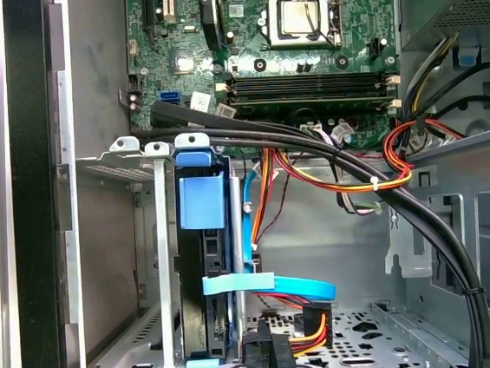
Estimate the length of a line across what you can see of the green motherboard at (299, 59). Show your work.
Actual size ≈ 24.5 cm
Edge pixels: (128, 64), (396, 57)
Size in pixels = √((396 - 128)² + (64 - 57)²) = 268 px
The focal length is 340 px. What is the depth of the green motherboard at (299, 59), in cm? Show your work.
Distance from the camera = focal length × actual size / size in pixels = 340 × 24.5 / 268 = 31.1 cm
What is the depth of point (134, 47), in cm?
30.8
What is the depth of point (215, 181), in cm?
17.2
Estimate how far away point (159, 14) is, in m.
0.305
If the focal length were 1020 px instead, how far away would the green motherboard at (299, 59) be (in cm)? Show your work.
Distance from the camera = focal length × actual size / size in pixels = 1020 × 24.5 / 268 = 93.2 cm
